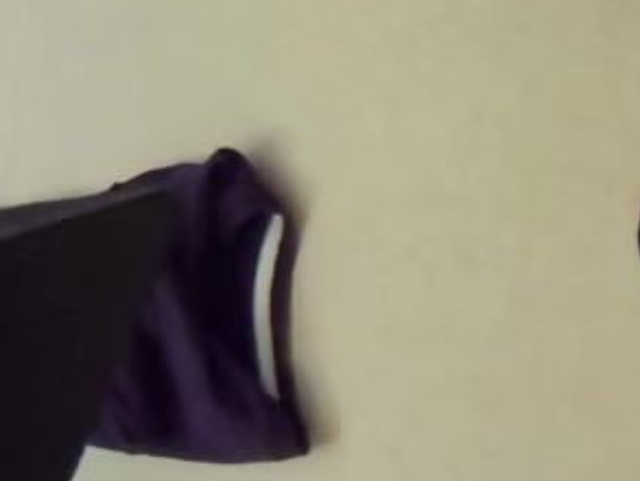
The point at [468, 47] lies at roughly 0.362m from the camera.
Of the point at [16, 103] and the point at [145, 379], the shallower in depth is the point at [145, 379].
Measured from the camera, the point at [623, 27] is 0.320m away.
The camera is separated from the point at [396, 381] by 0.374m.
